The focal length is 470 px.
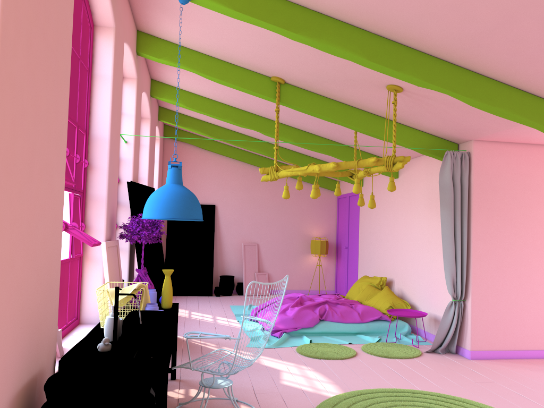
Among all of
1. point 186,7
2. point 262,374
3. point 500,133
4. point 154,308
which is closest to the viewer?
point 154,308

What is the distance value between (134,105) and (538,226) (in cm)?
572

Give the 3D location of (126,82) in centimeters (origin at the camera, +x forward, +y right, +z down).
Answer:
(624, -193, -169)

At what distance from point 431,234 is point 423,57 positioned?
3.62 m

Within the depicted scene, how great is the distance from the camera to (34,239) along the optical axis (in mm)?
2430

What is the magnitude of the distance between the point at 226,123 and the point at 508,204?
18.0 ft

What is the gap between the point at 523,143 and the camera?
6.49 metres

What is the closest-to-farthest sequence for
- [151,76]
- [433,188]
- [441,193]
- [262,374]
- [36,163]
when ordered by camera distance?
[36,163], [262,374], [441,193], [433,188], [151,76]

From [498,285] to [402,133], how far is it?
243cm

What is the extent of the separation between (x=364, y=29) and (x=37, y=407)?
3.92 metres

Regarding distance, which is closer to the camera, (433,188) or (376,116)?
(376,116)

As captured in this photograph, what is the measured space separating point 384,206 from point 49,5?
24.9ft

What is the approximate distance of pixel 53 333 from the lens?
9.27 feet

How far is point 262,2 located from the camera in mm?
4214

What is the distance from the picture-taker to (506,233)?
6.40 metres

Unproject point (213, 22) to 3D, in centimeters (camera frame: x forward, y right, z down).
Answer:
(514, -64, -204)

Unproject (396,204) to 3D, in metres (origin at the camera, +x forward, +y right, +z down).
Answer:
(8.72, 2.30, -0.10)

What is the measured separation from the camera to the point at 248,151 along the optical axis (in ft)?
38.7

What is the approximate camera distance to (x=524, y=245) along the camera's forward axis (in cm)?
644

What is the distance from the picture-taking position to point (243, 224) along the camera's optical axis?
38.9 ft

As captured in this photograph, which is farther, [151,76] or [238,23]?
[151,76]

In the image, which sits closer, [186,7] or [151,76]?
[186,7]

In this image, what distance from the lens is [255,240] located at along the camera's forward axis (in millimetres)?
11897
